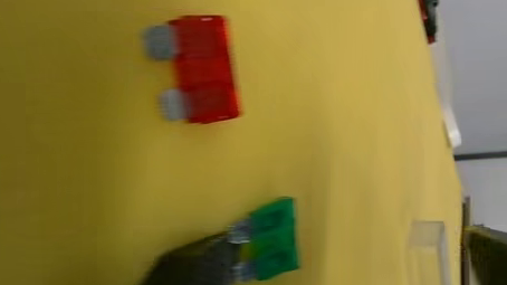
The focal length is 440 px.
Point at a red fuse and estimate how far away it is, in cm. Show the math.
Position in the image: (195, 40)
Edge pixels: (182, 16), (203, 123)
Apparent size = √((203 - 182)² + (123 - 16)²) = 109 px
True size ≈ 2.0 cm
Depth = focal length × true size / apparent size = 440 × 2.0 / 109 = 8.1 cm
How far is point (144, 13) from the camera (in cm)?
7.8
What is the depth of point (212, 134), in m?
0.096
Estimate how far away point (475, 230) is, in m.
0.101
